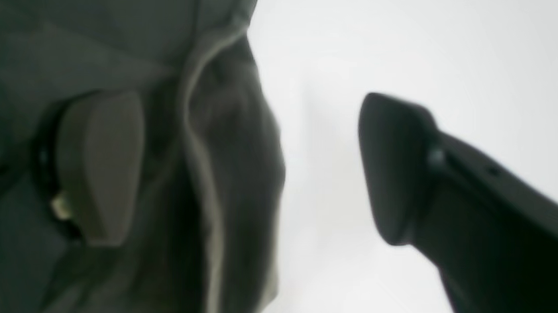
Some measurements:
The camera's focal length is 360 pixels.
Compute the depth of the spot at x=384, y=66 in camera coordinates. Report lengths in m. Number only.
0.260

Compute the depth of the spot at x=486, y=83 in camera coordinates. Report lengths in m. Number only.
0.278

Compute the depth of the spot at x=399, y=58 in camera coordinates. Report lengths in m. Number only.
0.265

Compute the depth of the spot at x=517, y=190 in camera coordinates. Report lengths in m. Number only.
0.067

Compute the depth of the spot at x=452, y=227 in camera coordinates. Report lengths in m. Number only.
0.075

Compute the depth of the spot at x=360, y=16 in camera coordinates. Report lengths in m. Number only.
0.269

